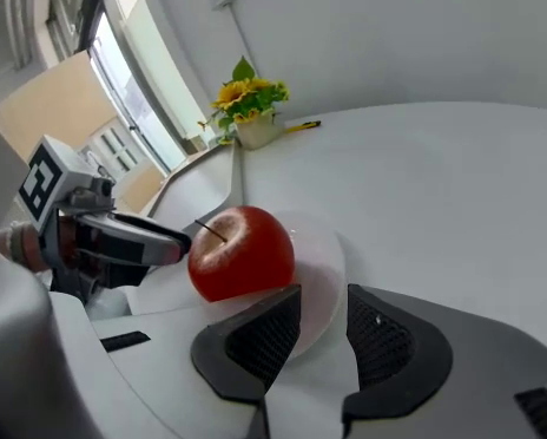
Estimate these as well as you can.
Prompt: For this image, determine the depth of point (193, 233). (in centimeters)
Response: ~26.5 cm

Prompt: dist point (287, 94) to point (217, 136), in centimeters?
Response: ~28.9 cm

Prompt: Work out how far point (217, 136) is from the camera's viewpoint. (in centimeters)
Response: ~56.6 cm

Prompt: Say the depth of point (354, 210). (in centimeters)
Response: ~17.0 cm

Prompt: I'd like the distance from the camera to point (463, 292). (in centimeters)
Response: ~7.4 cm

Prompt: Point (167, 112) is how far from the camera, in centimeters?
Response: ~135.8 cm

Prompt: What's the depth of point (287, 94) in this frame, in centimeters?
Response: ~37.7 cm

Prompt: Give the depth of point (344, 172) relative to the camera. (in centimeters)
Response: ~21.7 cm

